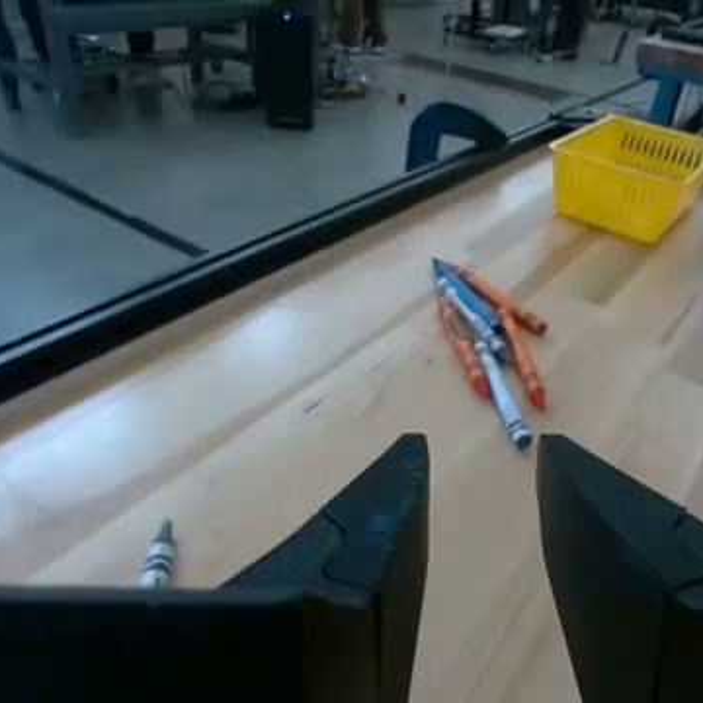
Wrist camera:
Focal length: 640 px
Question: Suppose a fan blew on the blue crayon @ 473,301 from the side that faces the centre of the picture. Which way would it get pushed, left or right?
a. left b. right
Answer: b

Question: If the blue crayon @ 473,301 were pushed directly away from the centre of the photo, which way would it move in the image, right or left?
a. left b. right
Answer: b

